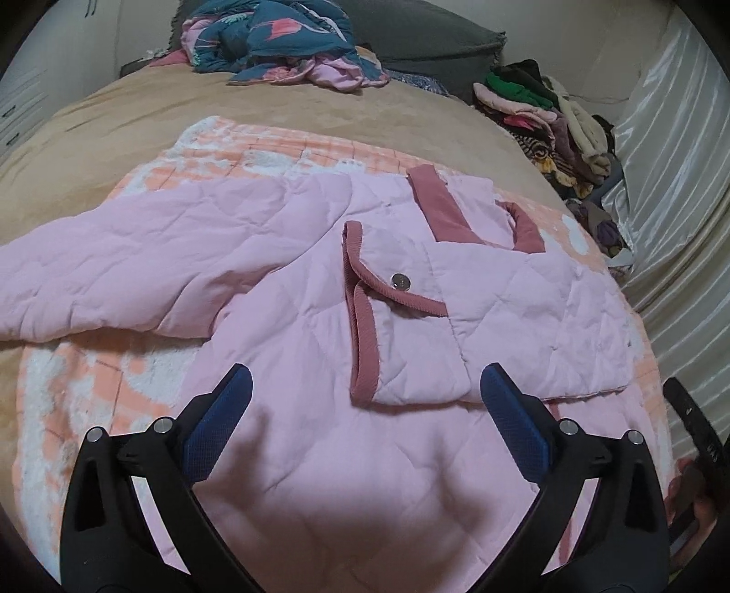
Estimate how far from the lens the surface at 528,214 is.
about 0.53 metres
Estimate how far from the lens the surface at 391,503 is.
about 0.13 metres
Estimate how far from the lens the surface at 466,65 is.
about 1.28 metres
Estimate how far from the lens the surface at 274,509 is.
about 0.11 metres
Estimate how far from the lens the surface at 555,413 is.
about 0.20 metres
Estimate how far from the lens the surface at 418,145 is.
about 0.57 metres
